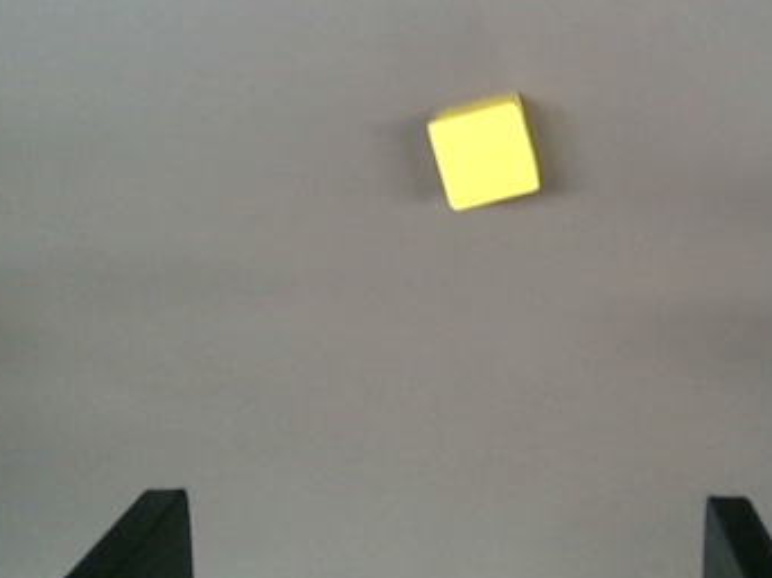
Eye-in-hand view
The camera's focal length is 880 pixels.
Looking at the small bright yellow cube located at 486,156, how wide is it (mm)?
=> 50
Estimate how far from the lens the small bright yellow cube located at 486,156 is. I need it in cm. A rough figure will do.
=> 47
